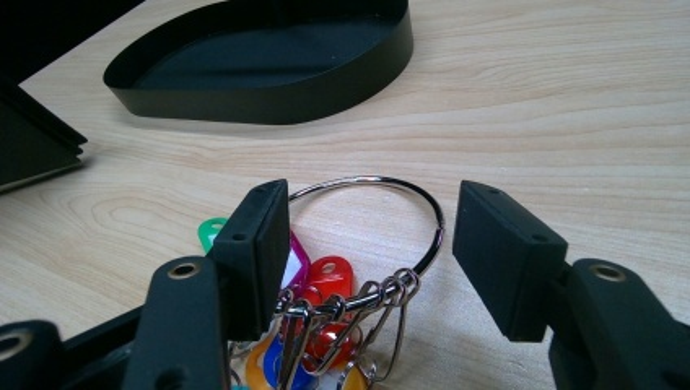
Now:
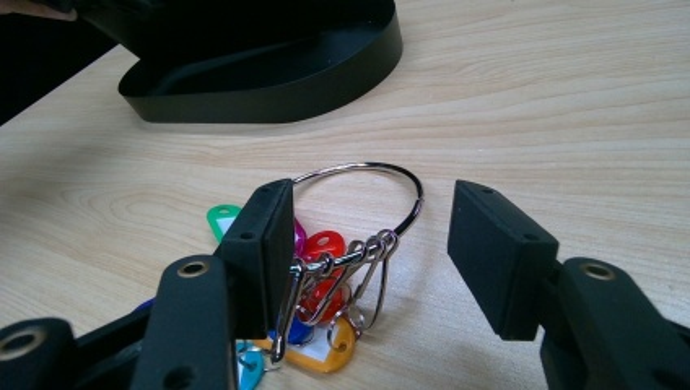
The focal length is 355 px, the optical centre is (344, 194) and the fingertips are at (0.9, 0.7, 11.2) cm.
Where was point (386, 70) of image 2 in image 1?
[396, 70]
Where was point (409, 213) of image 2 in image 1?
[429, 246]
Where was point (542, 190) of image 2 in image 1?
[575, 220]
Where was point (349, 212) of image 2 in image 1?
[357, 233]
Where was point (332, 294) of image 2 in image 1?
[342, 341]
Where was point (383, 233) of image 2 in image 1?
[401, 272]
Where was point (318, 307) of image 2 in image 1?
[326, 356]
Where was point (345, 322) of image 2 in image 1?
[356, 371]
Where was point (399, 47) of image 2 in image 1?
[410, 45]
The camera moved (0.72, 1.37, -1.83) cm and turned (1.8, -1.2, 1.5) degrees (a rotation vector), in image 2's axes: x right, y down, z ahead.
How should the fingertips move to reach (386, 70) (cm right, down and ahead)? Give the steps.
In image 1: (396, 70)
Lens distortion: small
With the camera's turn undone = (396, 70) rotated by (-1.8, 1.2, -1.5) degrees = (400, 81)
Disparity in x = 400 - 386 = 14 px
Pixels from centre = 400 - 344 = 56 px
Depth = (focal length × move right - pixels from centre × move ahead) / disparity = (355 × 0.72 - 56 × (-1.83)) / 14 = (255.6 - (-102.48)) / 14 = 358.08 / 14 = 25.6 cm
Right of the camera = (x - centre x) × depth / focal length = (386 - 344) × 25.6 / 355 = 3.0 cm
Down from the camera = (y - centre y) × depth / focal length = (70 - 194) × 25.6 / 355 = -8.9 cm
Offset = (right, down, depth) - fingertips = (3.0, -8.9, 25.6) - (0.9, 0.7, 11.2) = (2.1, -9.6, 14.4) cm
If I closed now, would that point be between the fingertips? no
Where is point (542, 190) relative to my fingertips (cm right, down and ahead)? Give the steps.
In image 1: (575, 220)
Lens distortion: small
With the camera's turn undone = (575, 220) rotated by (-1.8, 1.2, -1.5) degrees = (587, 225)
Disparity in x = 587 - 542 = 45 px
Pixels from centre = 587 - 344 = 243 px
Depth = (focal length × move right - pixels from centre × move ahead) / disparity = (355 × 0.72 - 243 × (-1.83)) / 45 = (255.6 - (-444.69)) / 45 = 700.29 / 45 = 15.6 cm
Right of the camera = (x - centre x) × depth / focal length = (542 - 344) × 15.6 / 355 = 8.7 cm
Down from the camera = (y - centre y) × depth / focal length = (190 - 194) × 15.6 / 355 = -0.2 cm
Offset = (right, down, depth) - fingertips = (8.7, -0.2, 15.6) - (0.9, 0.7, 11.2) = (7.8, -0.9, 4.4) cm
If I closed now, would that point be between the fingertips? no
